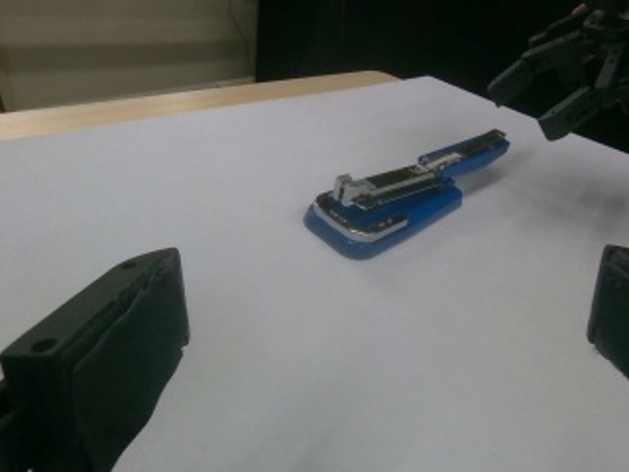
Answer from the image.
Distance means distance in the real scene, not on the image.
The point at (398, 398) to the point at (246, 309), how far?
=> 0.087 m.
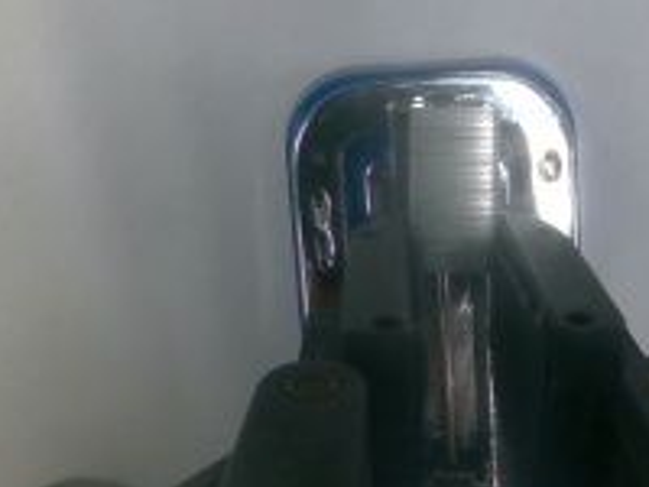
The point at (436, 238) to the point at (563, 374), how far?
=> 0.030 m.
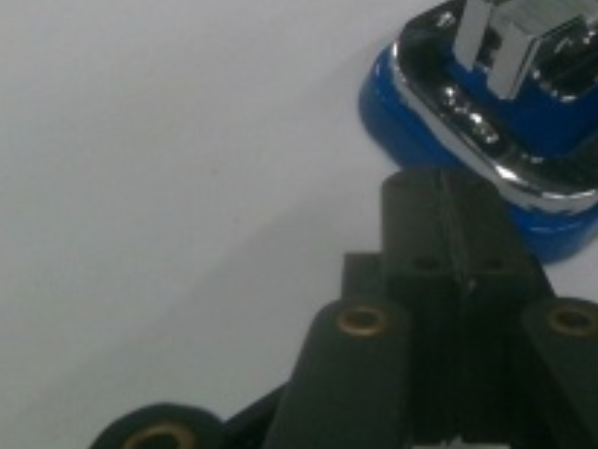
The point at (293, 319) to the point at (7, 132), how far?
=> 0.071 m.
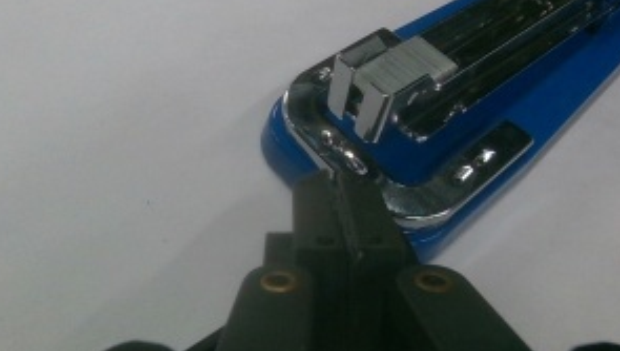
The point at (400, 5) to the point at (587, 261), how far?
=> 0.104 m.
